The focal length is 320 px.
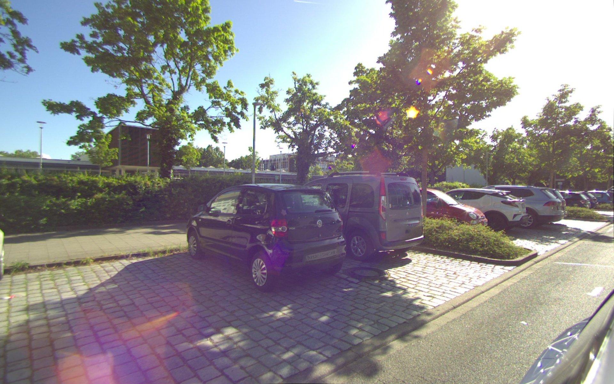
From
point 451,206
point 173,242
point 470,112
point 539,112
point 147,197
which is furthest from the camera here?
point 539,112

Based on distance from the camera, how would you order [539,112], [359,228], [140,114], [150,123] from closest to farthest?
[359,228], [140,114], [150,123], [539,112]

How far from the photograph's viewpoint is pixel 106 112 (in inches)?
508

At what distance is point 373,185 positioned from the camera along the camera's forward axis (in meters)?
6.46

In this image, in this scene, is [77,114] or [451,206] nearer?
[451,206]

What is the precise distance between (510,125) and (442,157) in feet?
42.2

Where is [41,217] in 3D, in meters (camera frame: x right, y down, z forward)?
(-7.29, 0.77, 8.84)

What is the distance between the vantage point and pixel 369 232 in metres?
6.48

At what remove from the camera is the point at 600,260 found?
680 centimetres

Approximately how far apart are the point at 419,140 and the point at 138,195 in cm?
900

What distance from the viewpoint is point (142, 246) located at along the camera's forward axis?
7145mm

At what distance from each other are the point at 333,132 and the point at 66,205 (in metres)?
11.2

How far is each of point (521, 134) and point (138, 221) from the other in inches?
1528

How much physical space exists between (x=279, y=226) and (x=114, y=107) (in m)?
11.8

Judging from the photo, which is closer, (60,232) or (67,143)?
(60,232)

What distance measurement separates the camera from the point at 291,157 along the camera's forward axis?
17.4 meters

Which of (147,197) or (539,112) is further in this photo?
(539,112)

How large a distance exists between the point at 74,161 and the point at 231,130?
5126 centimetres

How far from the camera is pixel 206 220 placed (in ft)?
20.1

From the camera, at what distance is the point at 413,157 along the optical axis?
29585 mm

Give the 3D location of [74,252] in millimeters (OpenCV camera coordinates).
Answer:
(-4591, 1246, 6371)

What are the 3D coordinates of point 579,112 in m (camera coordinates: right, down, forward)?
(15.56, -4.12, 17.87)

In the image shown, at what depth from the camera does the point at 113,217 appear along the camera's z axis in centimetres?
1000
